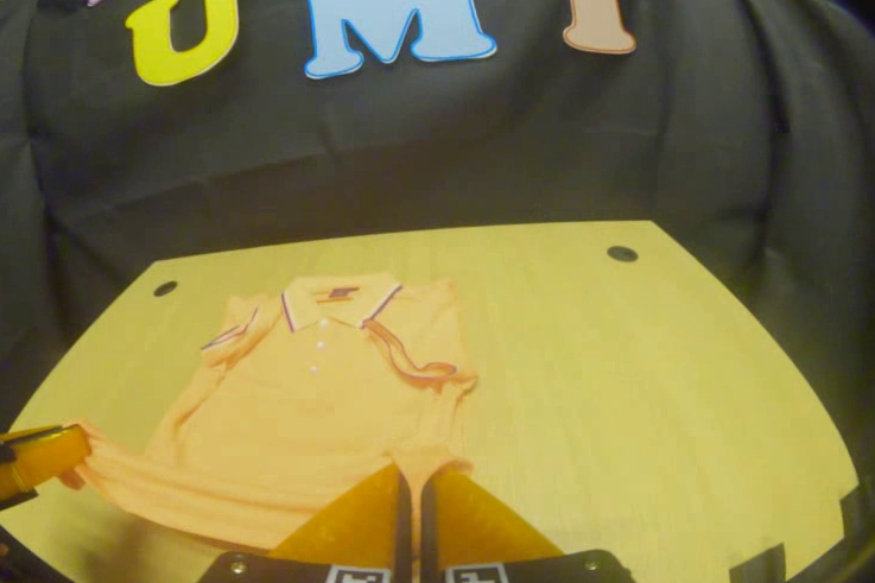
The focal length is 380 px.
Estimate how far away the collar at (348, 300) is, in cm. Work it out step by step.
Physical size ≈ 15.6 cm
Endpoints: (283, 304), (390, 298)
Size in pixels = √((390 - 283)² + (304 - 298)²) = 107 px
Depth = focal length × physical size / size in pixels = 380 × 15.6 / 107 = 55.4 cm
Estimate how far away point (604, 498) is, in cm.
24.8
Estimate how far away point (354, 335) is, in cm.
46.1
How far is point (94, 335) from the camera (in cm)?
52.2
